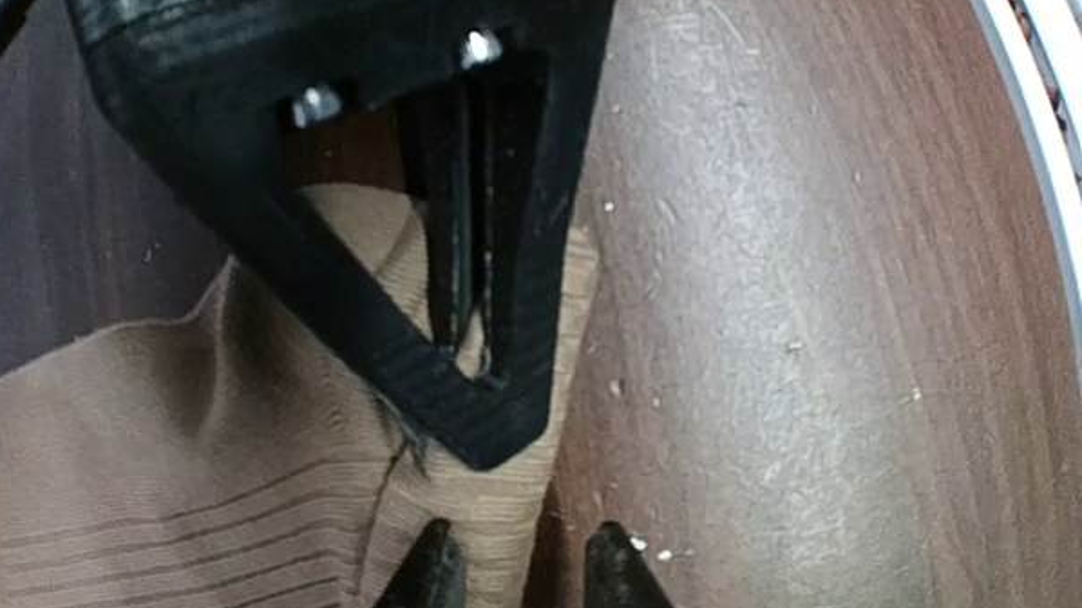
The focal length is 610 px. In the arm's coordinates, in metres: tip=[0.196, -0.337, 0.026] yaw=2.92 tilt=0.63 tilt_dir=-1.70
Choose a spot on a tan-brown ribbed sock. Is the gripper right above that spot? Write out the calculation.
Tan-brown ribbed sock: at (190, 482)
Where the gripper would land: (526, 542)
Gap right in the picture ≈ -0.074 m
Gap up in the picture ≈ 0.002 m
Picture right, in the arm's axes = (cos(yaw), sin(yaw)) = (cos(2.92), sin(2.92)) = (-0.976, 0.220)
Picture up, in the arm's axes = (-sin(yaw), cos(yaw)) = (-0.220, -0.976)
Move = gap right · picture right + gap up · picture up = -0.074 · (-0.976, 0.220) + 0.002 · (-0.220, -0.976) = (0.072, -0.018) m
Target = tip + move = (0.196, -0.337) + (0.072, -0.018) = (0.268, -0.355) m
Length of the move = √(0.072² + (-0.018)²) = 0.074 m
Lined up (within 0.02 m)? 0.074 ≥ 0.02, so no
